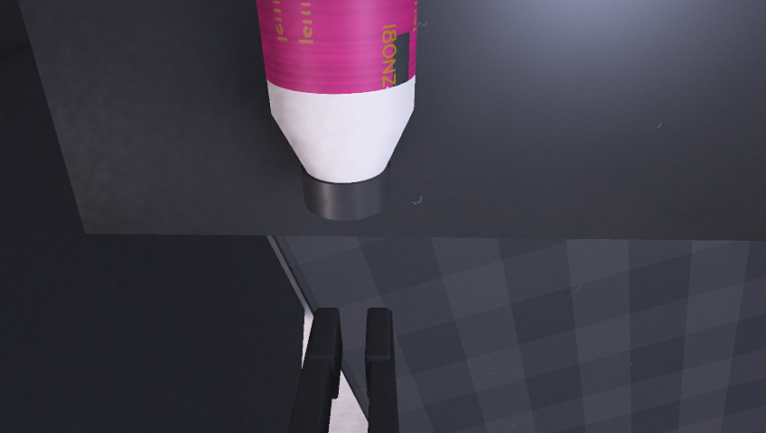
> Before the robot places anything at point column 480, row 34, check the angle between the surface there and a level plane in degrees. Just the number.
0
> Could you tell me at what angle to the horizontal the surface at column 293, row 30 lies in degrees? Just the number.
32
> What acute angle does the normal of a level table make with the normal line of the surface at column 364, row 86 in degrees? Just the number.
16
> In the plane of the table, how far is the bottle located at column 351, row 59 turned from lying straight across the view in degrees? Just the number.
90
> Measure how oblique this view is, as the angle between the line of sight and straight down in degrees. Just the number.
32
